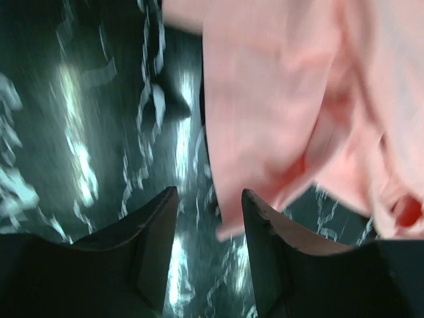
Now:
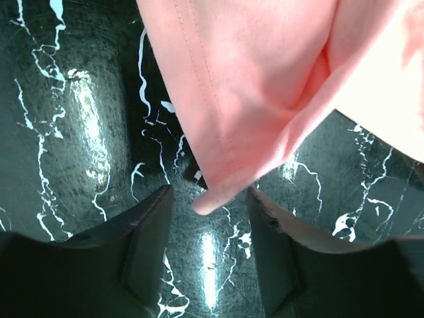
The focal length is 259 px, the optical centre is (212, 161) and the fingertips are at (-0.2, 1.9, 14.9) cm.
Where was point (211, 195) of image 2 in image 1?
[229, 229]
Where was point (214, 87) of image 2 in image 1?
[238, 163]
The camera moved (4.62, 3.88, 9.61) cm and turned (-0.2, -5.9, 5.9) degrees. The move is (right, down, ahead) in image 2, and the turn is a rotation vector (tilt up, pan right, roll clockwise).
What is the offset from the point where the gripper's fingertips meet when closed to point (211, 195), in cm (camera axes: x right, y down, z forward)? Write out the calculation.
Match in image 1: (229, 229)
Lens distortion: small
Without the rotation = (229, 229) rotated by (0.2, 5.9, -5.9) degrees = (263, 225)
Disparity in x = 263 - 211 = 52 px
Pixels from centre = 263 - 212 = 51 px
Depth = (focal length * move right - pixels from centre * move ahead) / disparity = (259 * 4.62 - 51 * 9.61) / 52 = (1196.58 - 490.11) / 52 = 706.47 / 52 = 13.6 cm
Right of the camera = (x - centre x) * depth / focal length = (211 - 212) * 13.6 / 259 = -0.1 cm
Down from the camera = (y - centre y) * depth / focal length = (195 - 161) * 13.6 / 259 = 1.8 cm
Offset = (right, down, depth) - fingertips = (-0.1, 1.8, 13.6) - (-0.2, 1.9, 14.9) = (0.1, -0.1, -1.3) cm
Between the fingers? maybe
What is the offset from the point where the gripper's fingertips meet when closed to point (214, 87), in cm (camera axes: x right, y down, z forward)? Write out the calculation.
Match in image 1: (238, 163)
Lens distortion: small
Without the rotation = (238, 163) rotated by (0.2, 5.9, -5.9) degrees = (265, 158)
Disparity in y = 158 - 87 = 71 px
Pixels from centre = 158 - 161 = -3 px
Depth = (focal length * move down - pixels from centre * move ahead) / disparity = (259 * 3.88 - (-3) * 9.61) / 71 = (1004.92 - (-28.83)) / 71 = 1033.75 / 71 = 14.6 cm
Right of the camera = (x - centre x) * depth / focal length = (214 - 212) * 14.6 / 259 = 0.1 cm
Down from the camera = (y - centre y) * depth / focal length = (87 - 161) * 14.6 / 259 = -4.2 cm
Offset = (right, down, depth) - fingertips = (0.1, -4.2, 14.6) - (-0.2, 1.9, 14.9) = (0.3, -6.1, -0.3) cm
Between the fingers? no
